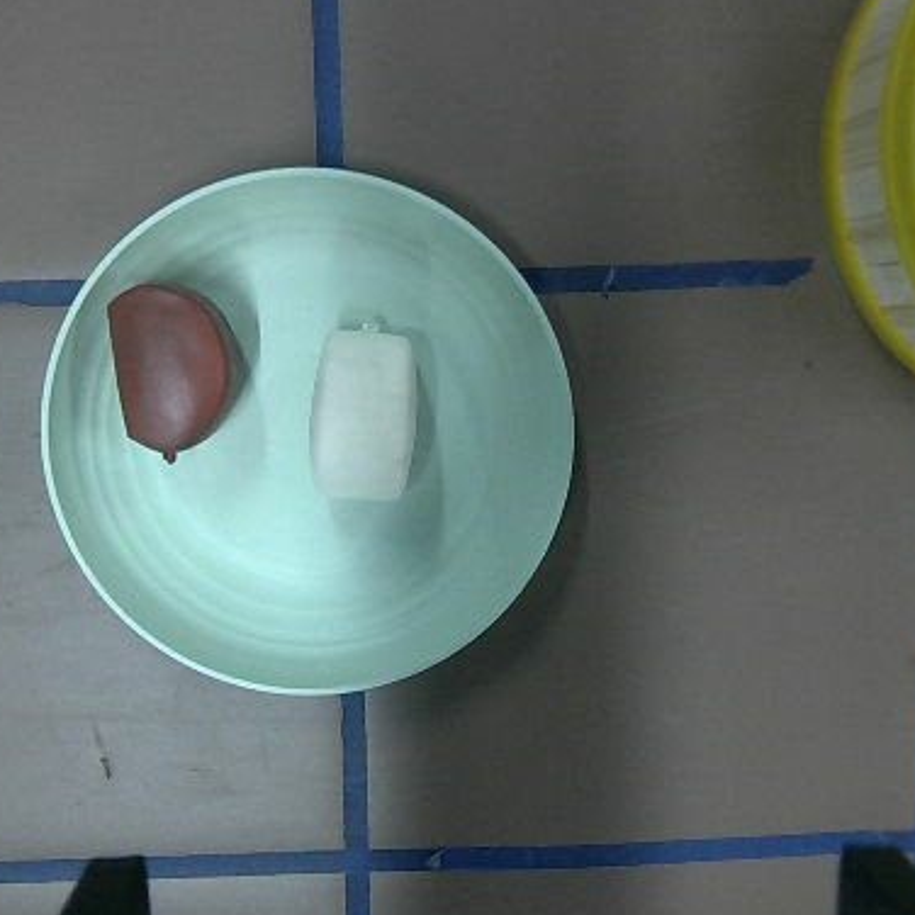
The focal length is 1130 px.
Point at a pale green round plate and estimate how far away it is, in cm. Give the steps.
Position in the image: (285, 590)
Endpoints: (42, 430), (573, 430)
Size in the image = 573 - 42 = 531 px
Real size ~ 19.9 cm
Depth = focal length * real size / size in the image = 1130 * 19.9 / 531 = 42.3 cm
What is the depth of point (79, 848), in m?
0.47
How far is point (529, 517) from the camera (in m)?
0.44
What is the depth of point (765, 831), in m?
0.48
